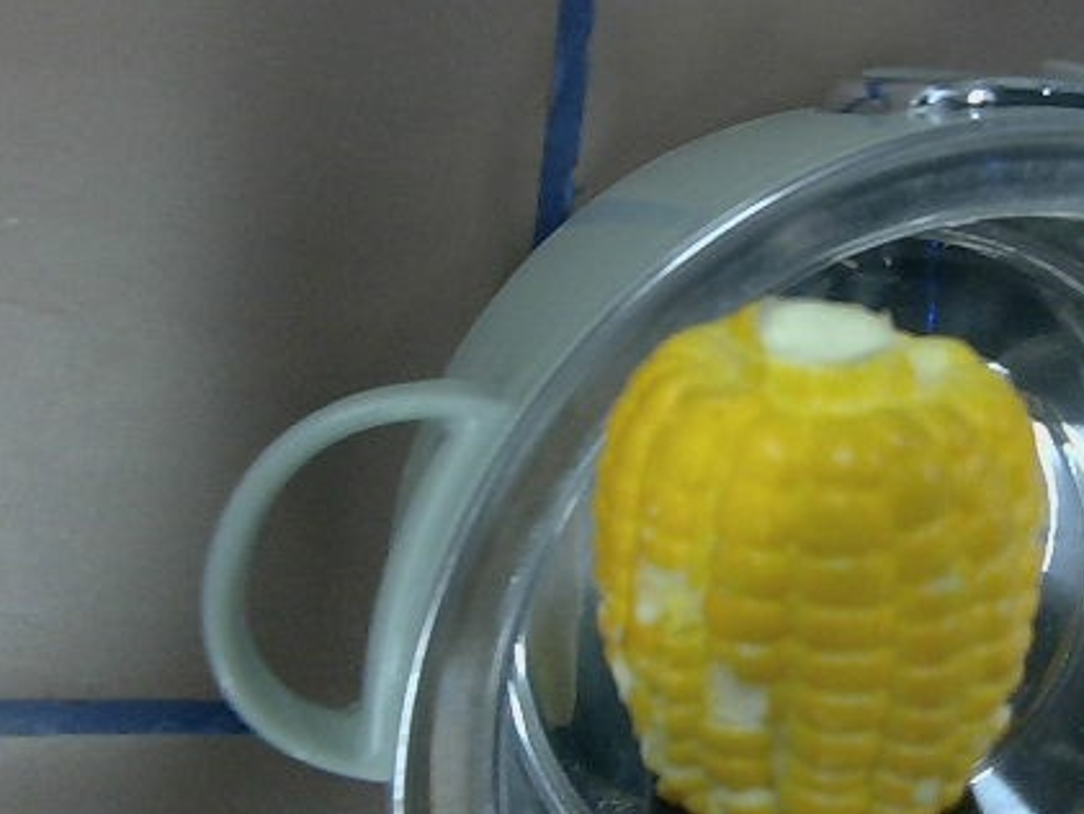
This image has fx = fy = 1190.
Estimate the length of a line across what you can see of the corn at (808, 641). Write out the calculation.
Physical span ~ 4.3 cm
Edge pixels: (603, 641), (1026, 641)
Span in the image = 1026 - 603 = 423 px
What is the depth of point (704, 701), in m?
0.115
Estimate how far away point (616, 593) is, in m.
0.119
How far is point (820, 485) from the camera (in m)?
0.107
